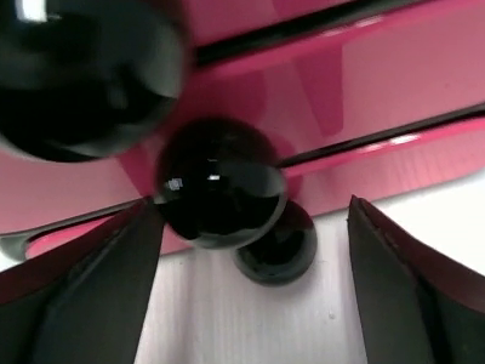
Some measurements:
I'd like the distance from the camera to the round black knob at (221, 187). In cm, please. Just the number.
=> 10.0
